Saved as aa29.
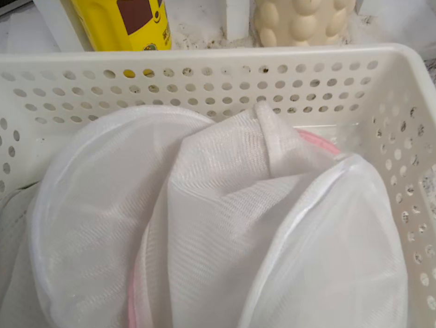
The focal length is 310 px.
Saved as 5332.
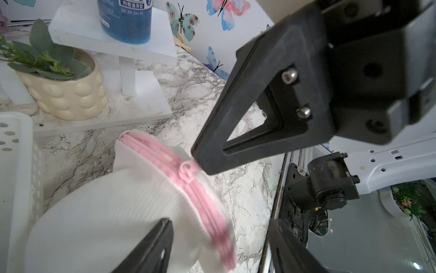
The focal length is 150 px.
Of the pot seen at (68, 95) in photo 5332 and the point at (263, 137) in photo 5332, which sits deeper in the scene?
The pot seen at (68, 95) in photo 5332
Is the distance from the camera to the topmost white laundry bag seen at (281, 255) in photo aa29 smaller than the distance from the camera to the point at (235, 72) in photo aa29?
Yes
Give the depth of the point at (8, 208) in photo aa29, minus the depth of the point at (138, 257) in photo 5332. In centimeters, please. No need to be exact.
19 centimetres
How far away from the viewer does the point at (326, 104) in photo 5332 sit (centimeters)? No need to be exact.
8 centimetres
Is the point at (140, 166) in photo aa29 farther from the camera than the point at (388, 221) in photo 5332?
No
